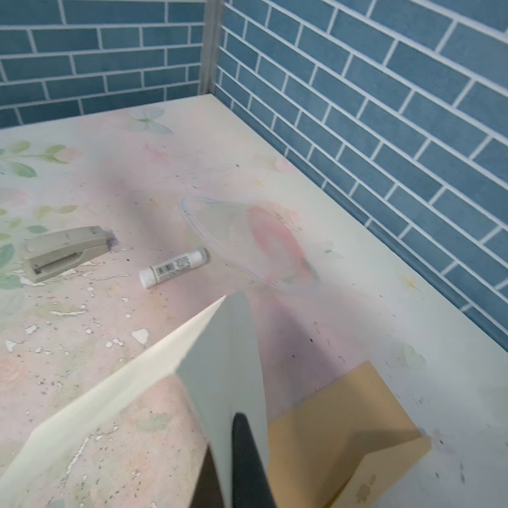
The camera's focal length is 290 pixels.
Determine whether the stapler is wider than 2 cm. Yes
What's the depth of the white glue stick in this frame, in cm? 41.5
how far is it the white glue stick seen at 191,260 to the stapler seen at 52,252
(Unit: cm) 17.7
